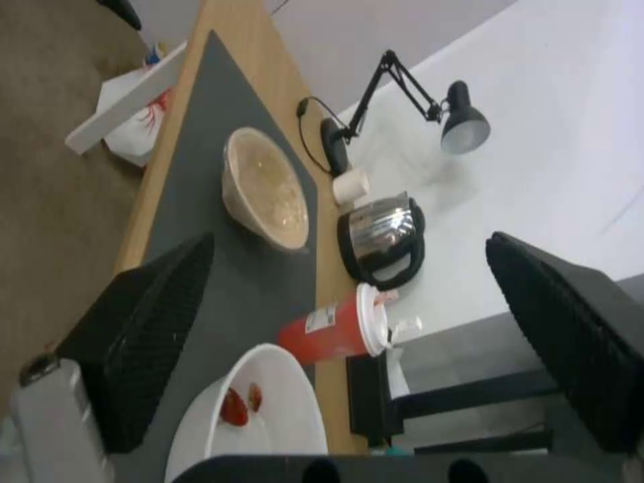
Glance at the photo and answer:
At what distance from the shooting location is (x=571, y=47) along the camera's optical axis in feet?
3.117

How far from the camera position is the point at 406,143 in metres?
1.161

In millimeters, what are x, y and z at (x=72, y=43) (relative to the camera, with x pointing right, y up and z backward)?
(-969, 568, -1240)

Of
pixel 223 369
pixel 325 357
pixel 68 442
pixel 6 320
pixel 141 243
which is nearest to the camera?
pixel 68 442

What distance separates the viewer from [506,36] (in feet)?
3.613

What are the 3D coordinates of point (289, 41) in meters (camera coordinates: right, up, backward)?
(-0.139, 0.610, -1.333)

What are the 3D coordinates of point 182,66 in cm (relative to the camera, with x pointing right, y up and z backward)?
(-23.3, 21.5, -53.6)

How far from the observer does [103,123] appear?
104.8cm

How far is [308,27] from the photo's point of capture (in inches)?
50.92

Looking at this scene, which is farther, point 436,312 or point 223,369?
point 436,312

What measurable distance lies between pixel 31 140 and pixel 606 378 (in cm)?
141.9

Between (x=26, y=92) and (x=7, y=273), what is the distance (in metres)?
0.468

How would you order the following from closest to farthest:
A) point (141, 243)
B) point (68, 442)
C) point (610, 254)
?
point (68, 442) < point (141, 243) < point (610, 254)

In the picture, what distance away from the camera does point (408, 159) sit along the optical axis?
1129 mm

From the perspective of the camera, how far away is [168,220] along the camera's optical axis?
17.30 inches

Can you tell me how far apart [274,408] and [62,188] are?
1.053 metres

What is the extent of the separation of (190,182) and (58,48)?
45.04 inches

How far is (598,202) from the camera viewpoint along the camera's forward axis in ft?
2.489

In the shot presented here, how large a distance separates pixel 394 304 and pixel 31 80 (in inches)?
51.68

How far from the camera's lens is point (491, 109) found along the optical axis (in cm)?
102.1

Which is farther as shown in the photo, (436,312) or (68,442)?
(436,312)

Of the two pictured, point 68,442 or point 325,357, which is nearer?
point 68,442

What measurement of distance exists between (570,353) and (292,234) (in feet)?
1.805
